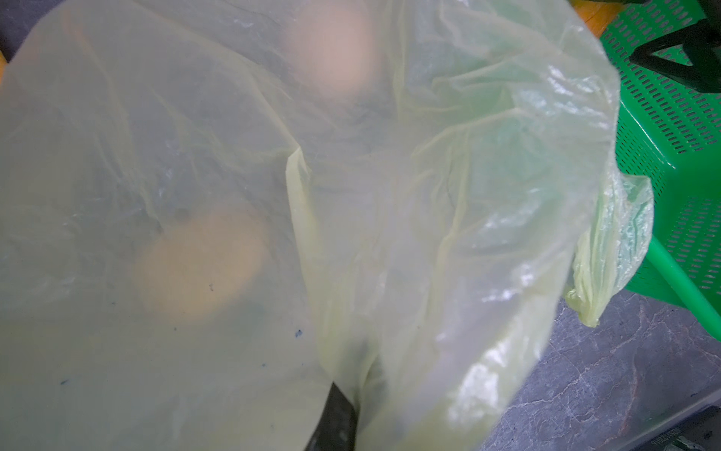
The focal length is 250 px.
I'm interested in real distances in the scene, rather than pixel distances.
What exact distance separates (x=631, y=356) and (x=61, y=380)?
0.56 meters

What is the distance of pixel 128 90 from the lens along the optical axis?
21.7 cm

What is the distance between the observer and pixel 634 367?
1.004 feet

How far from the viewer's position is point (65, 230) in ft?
0.66

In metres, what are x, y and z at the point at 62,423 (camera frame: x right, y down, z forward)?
(-0.220, 0.137, 0.191)

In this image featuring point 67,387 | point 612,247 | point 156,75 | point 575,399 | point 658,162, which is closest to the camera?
point 612,247

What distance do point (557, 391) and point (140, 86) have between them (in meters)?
0.50

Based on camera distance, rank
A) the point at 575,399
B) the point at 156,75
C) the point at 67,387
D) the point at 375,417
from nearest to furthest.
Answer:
the point at 375,417 < the point at 67,387 < the point at 156,75 < the point at 575,399

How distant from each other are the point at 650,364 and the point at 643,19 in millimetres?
376

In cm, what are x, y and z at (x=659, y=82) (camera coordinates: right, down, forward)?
(37.0, -16.5, 30.8)

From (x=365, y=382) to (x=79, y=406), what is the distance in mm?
257

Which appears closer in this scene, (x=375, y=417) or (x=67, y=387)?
(x=375, y=417)

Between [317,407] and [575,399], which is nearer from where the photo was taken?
[317,407]

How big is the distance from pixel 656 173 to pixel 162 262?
0.59 metres

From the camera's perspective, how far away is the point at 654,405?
0.31 metres

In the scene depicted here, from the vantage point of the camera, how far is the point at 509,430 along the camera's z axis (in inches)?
10.44

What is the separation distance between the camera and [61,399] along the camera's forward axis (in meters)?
0.19

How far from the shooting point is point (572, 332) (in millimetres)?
293

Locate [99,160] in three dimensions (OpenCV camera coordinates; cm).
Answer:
(-21.9, -5.1, 20.8)

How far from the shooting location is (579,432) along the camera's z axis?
282 mm

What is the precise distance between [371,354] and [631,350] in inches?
15.73

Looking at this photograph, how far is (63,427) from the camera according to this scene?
0.19 meters
